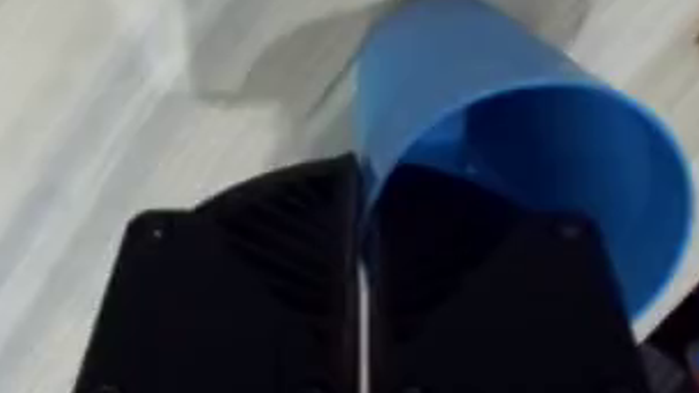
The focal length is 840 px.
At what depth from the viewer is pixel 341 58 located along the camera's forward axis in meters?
0.273

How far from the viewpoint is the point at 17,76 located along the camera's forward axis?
0.259m

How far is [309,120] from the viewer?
0.283m

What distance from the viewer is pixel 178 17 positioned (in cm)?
25.8

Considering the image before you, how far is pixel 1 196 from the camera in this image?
0.910 feet

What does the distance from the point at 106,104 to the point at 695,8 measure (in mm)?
202

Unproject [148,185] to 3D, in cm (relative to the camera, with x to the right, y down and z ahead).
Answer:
(-6.8, -0.4, 28.4)

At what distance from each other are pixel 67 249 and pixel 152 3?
9.3 cm

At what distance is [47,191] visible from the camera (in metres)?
0.279

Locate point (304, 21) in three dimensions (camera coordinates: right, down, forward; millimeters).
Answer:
(-14, -56, 265)

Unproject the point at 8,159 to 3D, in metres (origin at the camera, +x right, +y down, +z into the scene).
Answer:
(-0.110, -0.012, 0.271)

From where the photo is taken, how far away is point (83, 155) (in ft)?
0.902

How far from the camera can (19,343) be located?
0.306 meters

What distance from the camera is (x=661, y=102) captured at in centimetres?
30.3
